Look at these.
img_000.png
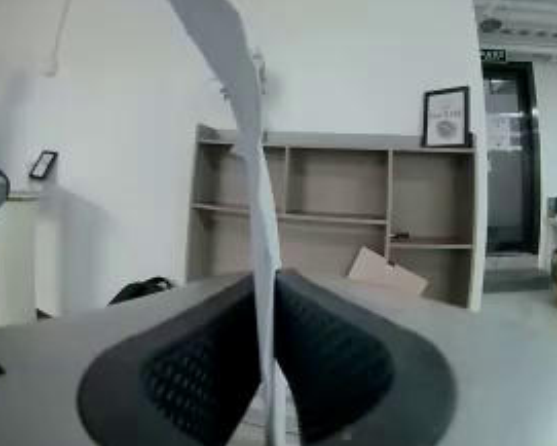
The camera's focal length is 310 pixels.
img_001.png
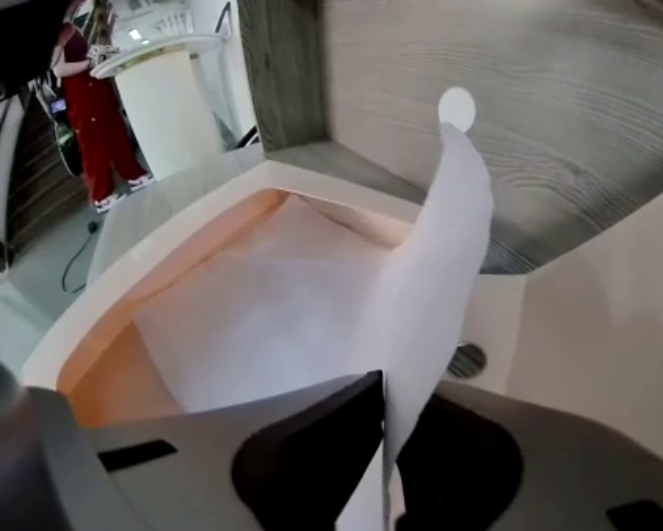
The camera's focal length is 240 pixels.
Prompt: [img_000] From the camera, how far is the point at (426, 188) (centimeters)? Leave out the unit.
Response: 102.9

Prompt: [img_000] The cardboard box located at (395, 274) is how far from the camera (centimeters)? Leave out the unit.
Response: 89.4

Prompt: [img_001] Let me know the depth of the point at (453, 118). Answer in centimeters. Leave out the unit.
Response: 17.3

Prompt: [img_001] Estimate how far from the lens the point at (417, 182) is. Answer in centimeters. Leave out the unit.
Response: 26.5

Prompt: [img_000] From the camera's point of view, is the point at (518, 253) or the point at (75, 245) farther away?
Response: point at (518, 253)

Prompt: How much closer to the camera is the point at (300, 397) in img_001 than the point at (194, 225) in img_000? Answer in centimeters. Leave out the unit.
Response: 103.8

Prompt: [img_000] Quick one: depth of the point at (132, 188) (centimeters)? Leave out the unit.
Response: 128.3

